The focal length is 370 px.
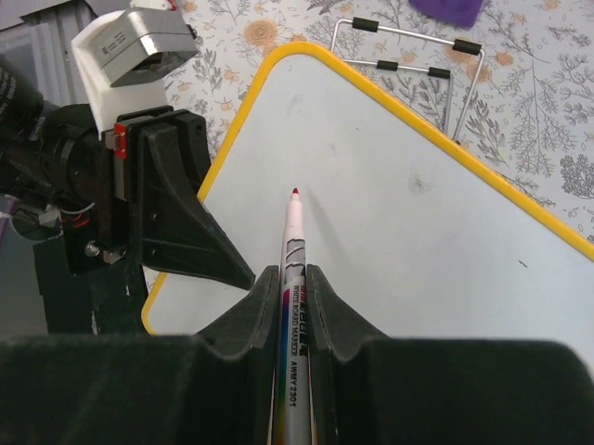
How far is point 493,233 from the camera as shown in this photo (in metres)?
0.189

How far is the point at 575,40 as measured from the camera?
455mm

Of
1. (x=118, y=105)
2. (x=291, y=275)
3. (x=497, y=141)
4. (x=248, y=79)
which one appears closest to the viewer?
(x=291, y=275)

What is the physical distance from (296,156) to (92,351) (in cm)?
18.1

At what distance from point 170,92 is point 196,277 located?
1.081 ft

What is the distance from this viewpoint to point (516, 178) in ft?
1.365

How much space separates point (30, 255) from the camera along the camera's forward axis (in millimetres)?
441

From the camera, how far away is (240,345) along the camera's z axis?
73mm

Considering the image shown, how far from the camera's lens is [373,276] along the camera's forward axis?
0.726 ft

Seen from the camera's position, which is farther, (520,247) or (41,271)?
(41,271)

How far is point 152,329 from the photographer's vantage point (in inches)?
12.41

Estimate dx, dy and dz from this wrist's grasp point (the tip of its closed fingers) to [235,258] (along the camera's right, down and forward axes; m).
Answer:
(-0.040, 0.002, 0.096)

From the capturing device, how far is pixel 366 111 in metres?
0.185

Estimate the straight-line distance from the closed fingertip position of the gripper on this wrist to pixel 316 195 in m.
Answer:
0.074

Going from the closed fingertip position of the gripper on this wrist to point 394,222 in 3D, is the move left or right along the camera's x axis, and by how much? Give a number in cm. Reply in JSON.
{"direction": "right", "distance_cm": 5.6}

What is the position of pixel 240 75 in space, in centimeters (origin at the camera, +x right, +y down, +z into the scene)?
(-7.5, -20.1, 48.3)

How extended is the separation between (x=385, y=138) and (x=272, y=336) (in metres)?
0.130

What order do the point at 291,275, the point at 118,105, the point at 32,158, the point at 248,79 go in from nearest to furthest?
the point at 291,275 → the point at 118,105 → the point at 32,158 → the point at 248,79

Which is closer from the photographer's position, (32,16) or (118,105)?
(118,105)

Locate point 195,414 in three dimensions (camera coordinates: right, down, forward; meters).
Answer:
(-0.011, 0.021, 0.040)

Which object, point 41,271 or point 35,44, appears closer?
point 41,271

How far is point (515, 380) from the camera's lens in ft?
0.105

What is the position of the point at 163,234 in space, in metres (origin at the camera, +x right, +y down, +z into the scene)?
(-0.090, 0.005, 0.244)

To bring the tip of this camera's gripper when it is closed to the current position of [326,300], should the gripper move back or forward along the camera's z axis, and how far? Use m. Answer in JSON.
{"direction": "back", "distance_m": 0.043}

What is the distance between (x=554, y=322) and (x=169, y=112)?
0.848 feet

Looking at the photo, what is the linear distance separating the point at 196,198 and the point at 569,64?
0.490 meters
